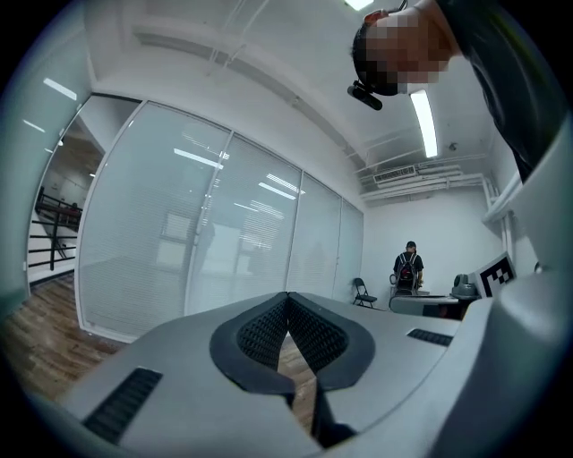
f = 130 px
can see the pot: no
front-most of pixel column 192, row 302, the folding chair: pixel column 192, row 302
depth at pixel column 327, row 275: 2.1 metres
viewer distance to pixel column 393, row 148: 2.1 metres
